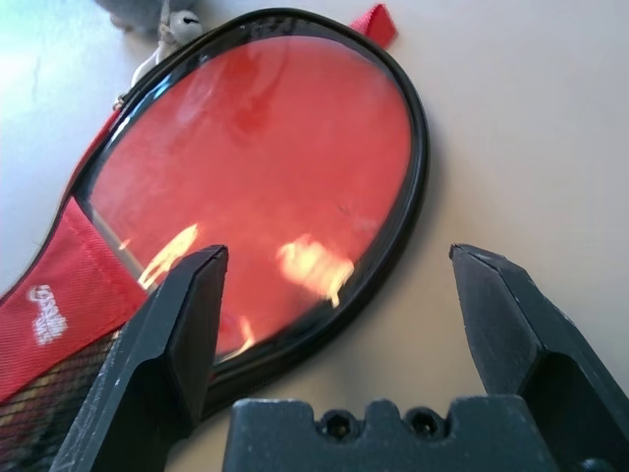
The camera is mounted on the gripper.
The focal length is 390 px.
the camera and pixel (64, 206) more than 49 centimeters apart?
no

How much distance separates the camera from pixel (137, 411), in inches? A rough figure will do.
3 inches

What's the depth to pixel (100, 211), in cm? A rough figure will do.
21 centimeters

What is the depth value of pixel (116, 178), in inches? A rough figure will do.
8 inches

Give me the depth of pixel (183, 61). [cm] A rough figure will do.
23 centimeters

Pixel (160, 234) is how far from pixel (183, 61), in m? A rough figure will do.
0.11 meters

